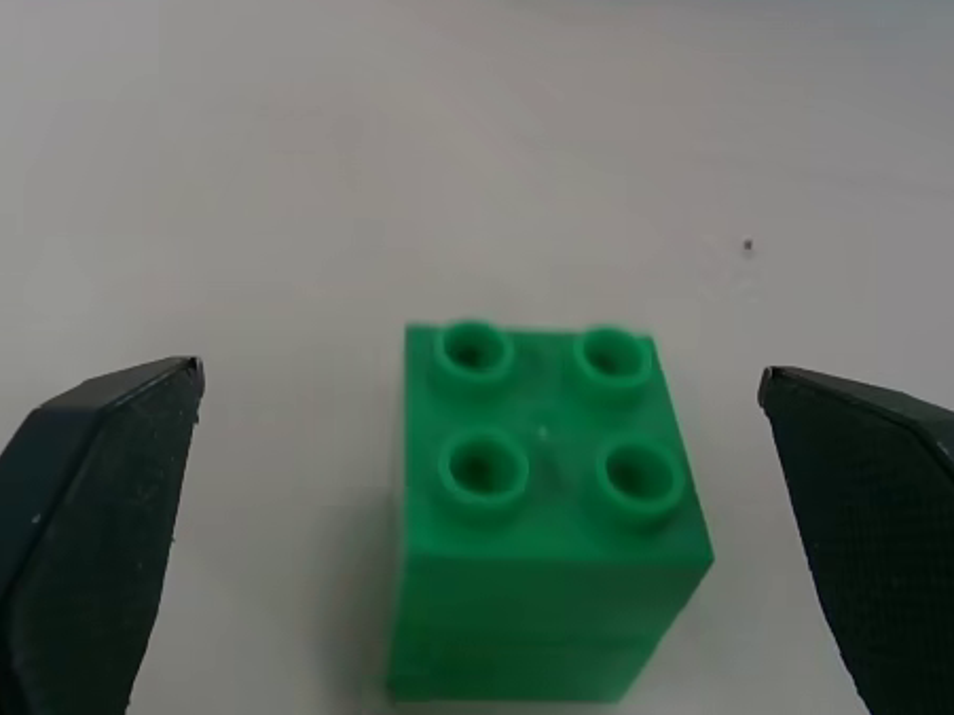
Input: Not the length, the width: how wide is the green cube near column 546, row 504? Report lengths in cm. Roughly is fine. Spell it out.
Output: three centimetres
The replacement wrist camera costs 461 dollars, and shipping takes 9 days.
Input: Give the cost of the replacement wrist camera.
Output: 461 dollars
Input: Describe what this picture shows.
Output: A green toy block with four hollow round studs on top sits on a pale surface between two dark gripper fingers.
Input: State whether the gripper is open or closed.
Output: The gripper is open.
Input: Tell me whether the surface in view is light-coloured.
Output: Yes, the surface is a pale grey or white.
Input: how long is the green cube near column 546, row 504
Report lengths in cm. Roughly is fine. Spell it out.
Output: five centimetres
